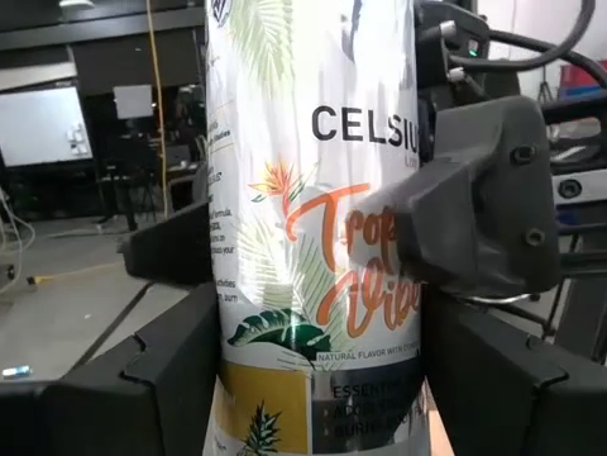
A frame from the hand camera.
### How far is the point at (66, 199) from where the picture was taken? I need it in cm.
395.5cm

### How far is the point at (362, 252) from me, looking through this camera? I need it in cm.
8.3cm

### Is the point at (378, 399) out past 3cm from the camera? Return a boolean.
true

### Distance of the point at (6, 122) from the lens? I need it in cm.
307.9cm

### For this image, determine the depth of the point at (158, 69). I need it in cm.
377.4cm

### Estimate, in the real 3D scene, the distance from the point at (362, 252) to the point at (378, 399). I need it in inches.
1.2in

